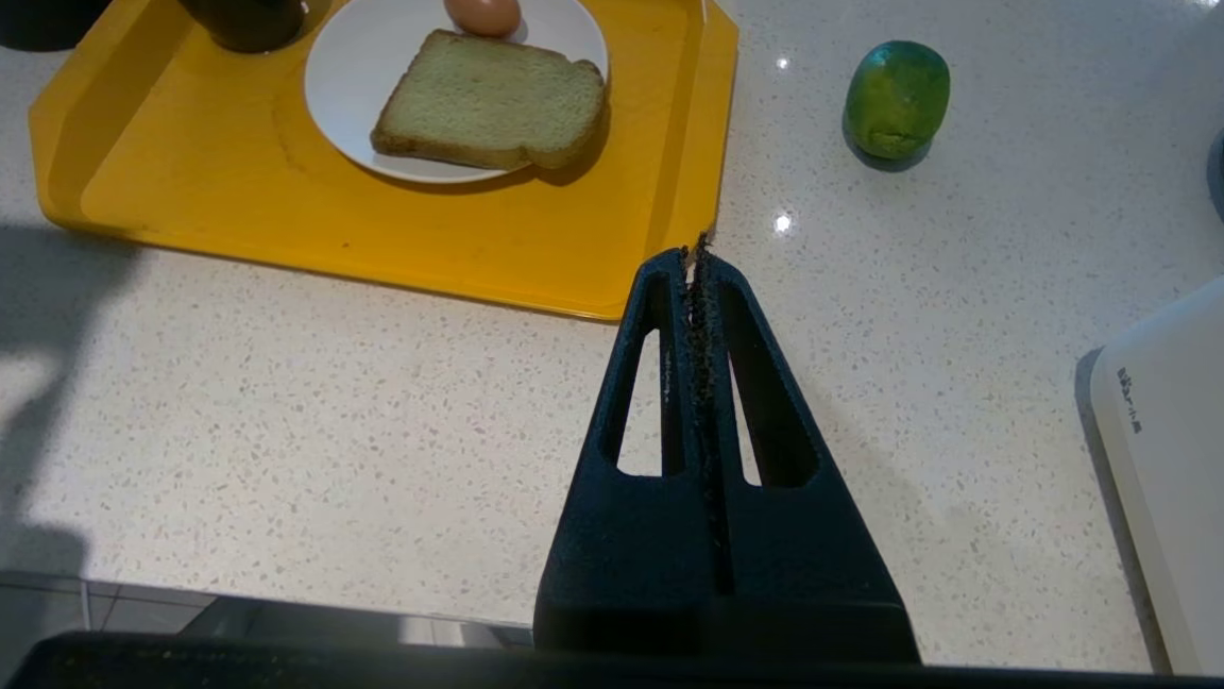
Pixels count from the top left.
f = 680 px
From the viewpoint of someone looking out from the camera, is the lime on their right or left?
A) right
B) left
A)
Someone directly in front of the camera, looking back at it, wants to face the lime. Should they turn right or left?
A) left
B) right
A)
